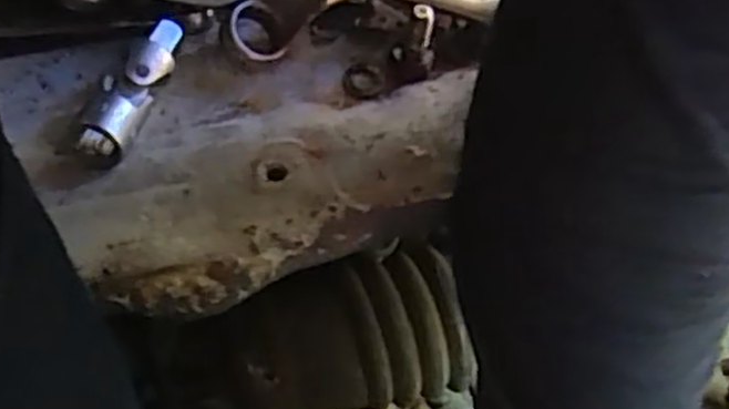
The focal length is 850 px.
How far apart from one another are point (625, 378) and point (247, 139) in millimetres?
161

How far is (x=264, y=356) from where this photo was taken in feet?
1.359

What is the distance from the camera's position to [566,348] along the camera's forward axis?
28.2 cm

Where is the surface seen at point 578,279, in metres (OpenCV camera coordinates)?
(0.066, 0.023, 0.278)

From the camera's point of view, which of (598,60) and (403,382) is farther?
(403,382)

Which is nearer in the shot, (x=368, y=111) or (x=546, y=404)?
(x=546, y=404)

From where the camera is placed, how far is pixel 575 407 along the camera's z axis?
0.282 m

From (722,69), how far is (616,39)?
0.099 feet

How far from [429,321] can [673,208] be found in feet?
0.612

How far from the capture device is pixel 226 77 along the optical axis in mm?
363

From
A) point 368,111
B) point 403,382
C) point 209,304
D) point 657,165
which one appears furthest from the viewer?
point 403,382

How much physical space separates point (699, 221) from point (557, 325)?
0.173 feet

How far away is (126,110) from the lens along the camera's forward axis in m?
0.323

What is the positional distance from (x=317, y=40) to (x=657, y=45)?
0.535 feet

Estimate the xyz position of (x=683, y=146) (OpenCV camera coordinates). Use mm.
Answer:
(92, -17, 262)

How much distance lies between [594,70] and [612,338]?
8.3cm

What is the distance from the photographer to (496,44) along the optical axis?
1.010 feet

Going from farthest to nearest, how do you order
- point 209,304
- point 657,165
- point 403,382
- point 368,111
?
1. point 403,382
2. point 368,111
3. point 209,304
4. point 657,165

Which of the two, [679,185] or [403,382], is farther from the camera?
[403,382]

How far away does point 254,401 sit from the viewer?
40.4 cm

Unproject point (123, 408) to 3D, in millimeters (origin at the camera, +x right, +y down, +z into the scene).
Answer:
(-78, 66, 275)

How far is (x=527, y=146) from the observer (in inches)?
11.37

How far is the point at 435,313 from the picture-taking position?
0.437 m
